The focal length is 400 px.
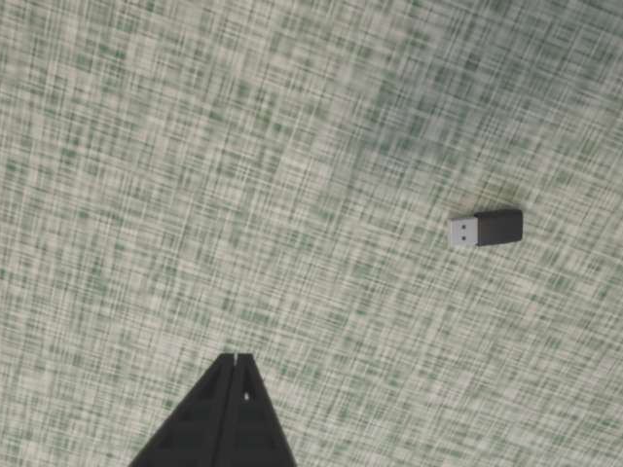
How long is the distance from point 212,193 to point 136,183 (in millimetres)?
35

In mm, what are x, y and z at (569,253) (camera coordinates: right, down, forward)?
(121, 9, 199)

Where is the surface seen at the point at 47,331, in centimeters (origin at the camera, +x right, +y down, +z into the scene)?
(-13.3, 4.9, 19.2)

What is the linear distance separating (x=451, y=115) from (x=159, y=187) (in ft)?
0.43

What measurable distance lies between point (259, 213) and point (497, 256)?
0.374 feet

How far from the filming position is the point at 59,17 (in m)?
0.16

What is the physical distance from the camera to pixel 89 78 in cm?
16.4

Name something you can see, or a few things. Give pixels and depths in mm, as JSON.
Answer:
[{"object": "plug", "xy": [487, 228], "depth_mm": 186}]

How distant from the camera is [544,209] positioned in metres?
0.19

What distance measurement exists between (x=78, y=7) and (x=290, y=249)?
135 millimetres

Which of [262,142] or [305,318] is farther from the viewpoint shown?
[305,318]

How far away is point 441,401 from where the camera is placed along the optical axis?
0.22 m

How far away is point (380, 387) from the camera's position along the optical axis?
0.21m

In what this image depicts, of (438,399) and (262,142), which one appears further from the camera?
(438,399)

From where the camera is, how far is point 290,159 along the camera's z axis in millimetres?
179

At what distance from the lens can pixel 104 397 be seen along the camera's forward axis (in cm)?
20.4

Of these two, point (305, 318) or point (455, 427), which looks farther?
point (455, 427)

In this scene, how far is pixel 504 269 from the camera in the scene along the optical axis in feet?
0.65
